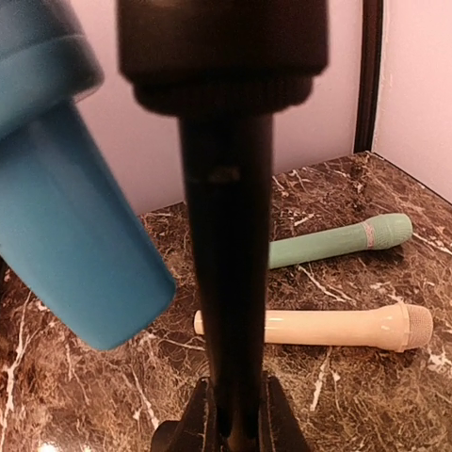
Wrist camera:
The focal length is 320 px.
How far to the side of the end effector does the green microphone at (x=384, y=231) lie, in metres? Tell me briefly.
Estimate: 0.180 metres to the right.
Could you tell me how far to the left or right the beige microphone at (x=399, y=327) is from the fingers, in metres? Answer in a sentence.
My estimate is 0.147 metres to the right.
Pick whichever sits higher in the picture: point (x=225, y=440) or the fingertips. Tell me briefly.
The fingertips are higher in the picture.
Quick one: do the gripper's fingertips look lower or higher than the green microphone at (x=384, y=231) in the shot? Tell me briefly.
In the shot, the gripper's fingertips appear lower than the green microphone at (x=384, y=231).
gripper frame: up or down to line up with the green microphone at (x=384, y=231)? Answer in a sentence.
It's down.
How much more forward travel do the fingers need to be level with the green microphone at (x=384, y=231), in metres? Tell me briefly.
0.270 metres forward.
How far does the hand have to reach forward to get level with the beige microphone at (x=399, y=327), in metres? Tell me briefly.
Roughly 0.133 metres.
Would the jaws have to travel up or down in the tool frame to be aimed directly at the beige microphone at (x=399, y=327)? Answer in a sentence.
The gripper should go down.
